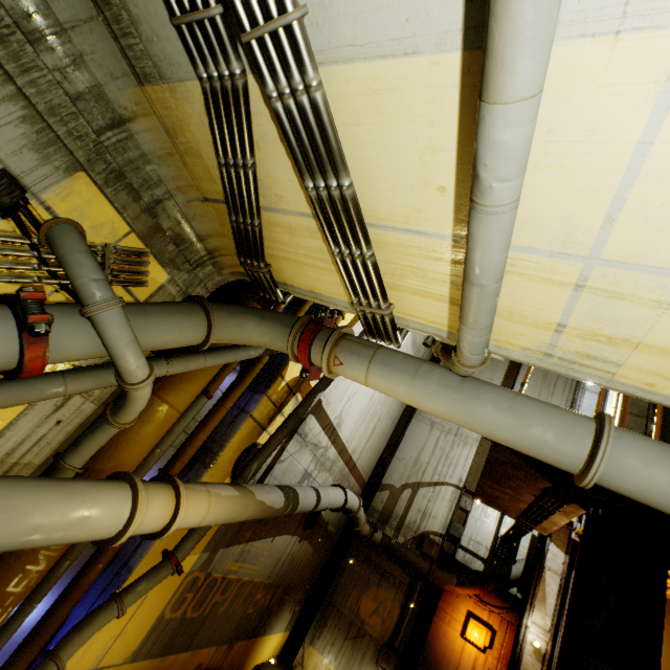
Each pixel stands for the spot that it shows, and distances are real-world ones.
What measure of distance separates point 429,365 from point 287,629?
12.5 metres

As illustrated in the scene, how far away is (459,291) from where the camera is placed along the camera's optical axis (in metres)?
2.69

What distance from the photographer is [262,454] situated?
20.0 feet

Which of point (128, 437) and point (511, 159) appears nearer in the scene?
point (511, 159)

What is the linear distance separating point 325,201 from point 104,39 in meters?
2.19

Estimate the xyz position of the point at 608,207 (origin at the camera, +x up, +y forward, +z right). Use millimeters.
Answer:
(649, 1710, 1397)

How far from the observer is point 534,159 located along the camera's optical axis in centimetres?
172

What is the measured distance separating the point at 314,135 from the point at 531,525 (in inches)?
430

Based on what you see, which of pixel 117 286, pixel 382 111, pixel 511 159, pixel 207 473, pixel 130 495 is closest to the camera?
pixel 511 159

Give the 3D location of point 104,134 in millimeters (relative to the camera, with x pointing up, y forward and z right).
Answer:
(1830, 3059, -2108)

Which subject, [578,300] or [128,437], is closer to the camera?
[578,300]

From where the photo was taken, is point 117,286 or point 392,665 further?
point 392,665

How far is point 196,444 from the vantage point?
5.25 m

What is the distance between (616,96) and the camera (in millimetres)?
1396

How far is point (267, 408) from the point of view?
6480 millimetres

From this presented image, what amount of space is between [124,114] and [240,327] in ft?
7.51

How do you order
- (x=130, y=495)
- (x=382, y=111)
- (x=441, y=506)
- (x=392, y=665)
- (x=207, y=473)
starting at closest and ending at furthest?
(x=382, y=111)
(x=130, y=495)
(x=207, y=473)
(x=392, y=665)
(x=441, y=506)

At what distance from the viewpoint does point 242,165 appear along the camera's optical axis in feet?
9.10

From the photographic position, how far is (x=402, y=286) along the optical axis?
3.01 m

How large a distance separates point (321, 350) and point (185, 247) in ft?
6.80

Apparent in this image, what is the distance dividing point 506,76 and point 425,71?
1.74ft

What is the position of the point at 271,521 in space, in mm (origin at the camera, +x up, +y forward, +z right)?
(-4456, 7988, -1510)

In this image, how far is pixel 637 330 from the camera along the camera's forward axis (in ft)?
7.00
